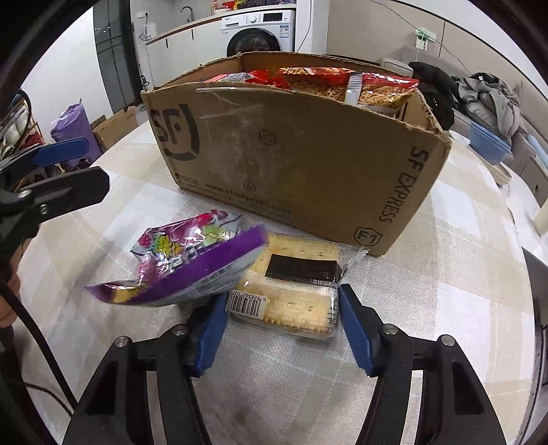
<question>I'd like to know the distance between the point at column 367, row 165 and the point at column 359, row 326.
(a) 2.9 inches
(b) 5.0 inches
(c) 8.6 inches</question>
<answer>(a)</answer>
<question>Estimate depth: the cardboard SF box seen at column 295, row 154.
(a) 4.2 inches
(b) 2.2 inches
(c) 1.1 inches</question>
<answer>(a)</answer>
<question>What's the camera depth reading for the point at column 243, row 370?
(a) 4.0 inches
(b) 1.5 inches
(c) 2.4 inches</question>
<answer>(a)</answer>
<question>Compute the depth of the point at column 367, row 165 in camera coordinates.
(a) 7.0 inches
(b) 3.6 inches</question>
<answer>(b)</answer>
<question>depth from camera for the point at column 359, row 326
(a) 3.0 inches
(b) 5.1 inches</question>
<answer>(a)</answer>
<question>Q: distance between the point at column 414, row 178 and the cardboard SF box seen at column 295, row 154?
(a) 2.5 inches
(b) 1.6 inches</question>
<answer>(a)</answer>
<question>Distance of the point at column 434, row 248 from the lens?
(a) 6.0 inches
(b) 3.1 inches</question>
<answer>(a)</answer>
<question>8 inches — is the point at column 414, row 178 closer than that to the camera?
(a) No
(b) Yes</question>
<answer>(b)</answer>
